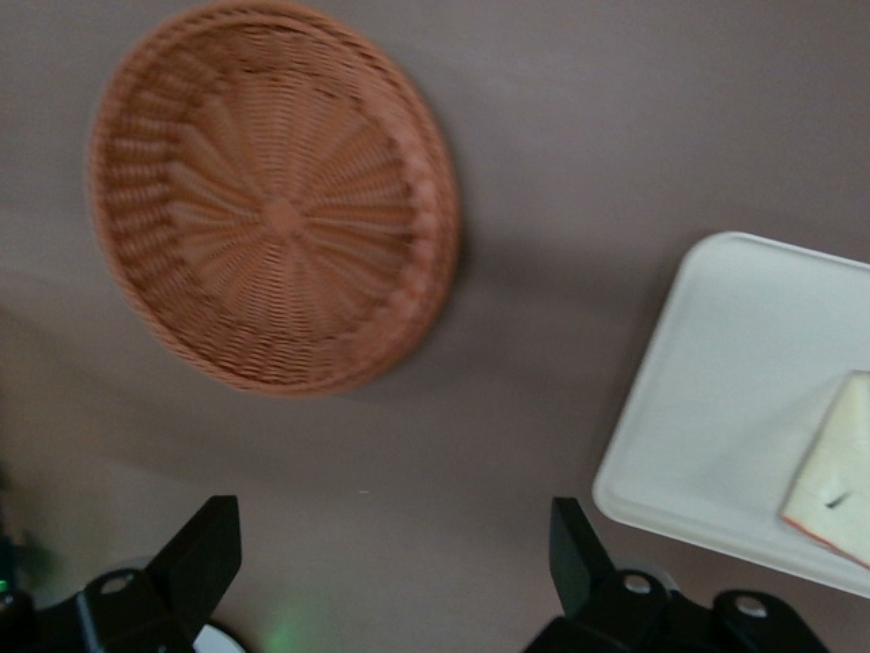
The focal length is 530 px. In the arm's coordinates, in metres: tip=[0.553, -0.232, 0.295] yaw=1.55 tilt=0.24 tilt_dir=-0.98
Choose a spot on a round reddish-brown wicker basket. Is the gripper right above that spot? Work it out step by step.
Round reddish-brown wicker basket: pixel (276, 216)
Going straight down, the gripper lands at: (490, 293)
Offset right in the picture ~ -0.177 m
Offset up in the picture ~ 0.062 m
Picture right, in the arm's axes = (cos(yaw), sin(yaw)) = (cos(1.55), sin(1.55)) = (0.021, 1.000)
Picture up, in the arm's axes = (-sin(yaw), cos(yaw)) = (-1.000, 0.021)
Move = offset right * picture right + offset up * picture up = -0.177 * (0.021, 1.000) + 0.062 * (-1.000, 0.021) = (-0.066, -0.176) m
Target = tip + move = (0.553, -0.232) + (-0.066, -0.176) = (0.487, -0.408) m
Length of the move = sqrt((-0.066)**2 + (-0.176)**2) = 0.188 m
Lined up (within 0.02 m)? 0.188 >= 0.02, so no
